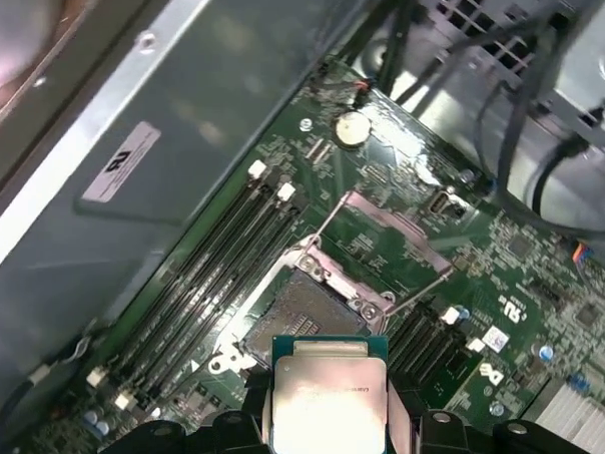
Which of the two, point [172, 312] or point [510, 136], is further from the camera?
Point [172, 312]

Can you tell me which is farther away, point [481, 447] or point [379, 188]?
Point [379, 188]

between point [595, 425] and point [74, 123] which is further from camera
Point [595, 425]

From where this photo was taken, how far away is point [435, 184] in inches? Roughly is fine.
~9 inches

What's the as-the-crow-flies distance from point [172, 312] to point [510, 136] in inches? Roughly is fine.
~8 inches

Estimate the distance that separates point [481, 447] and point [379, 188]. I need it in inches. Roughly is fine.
~6 inches

